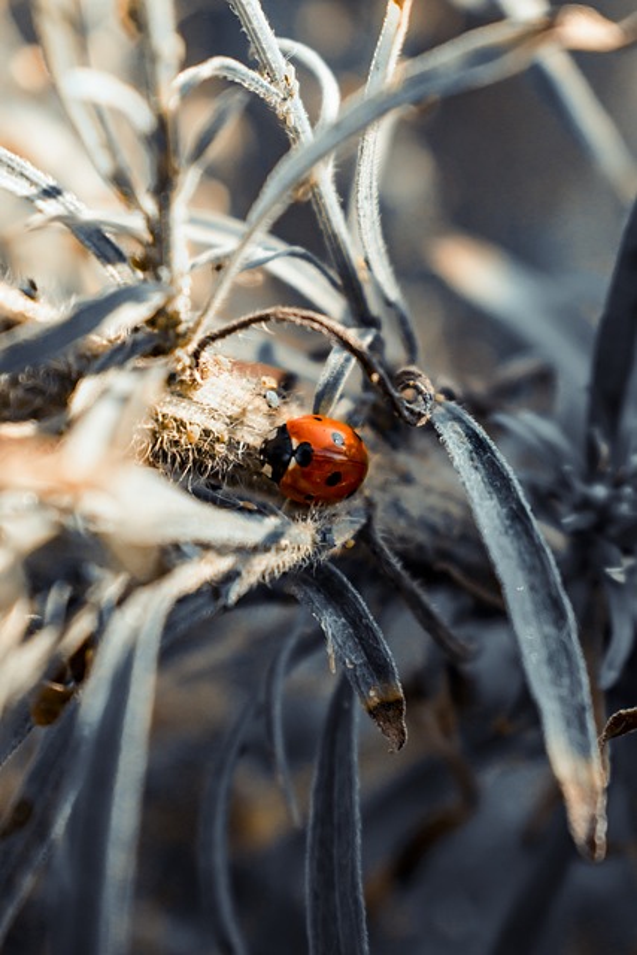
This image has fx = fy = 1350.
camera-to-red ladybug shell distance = 90 millimetres.
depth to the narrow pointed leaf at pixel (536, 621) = 75 millimetres.
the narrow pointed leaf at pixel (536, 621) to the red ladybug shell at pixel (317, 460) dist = 21 millimetres.
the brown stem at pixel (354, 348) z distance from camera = 87 millimetres.
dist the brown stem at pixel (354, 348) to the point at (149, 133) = 21 millimetres.
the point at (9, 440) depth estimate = 76 millimetres.
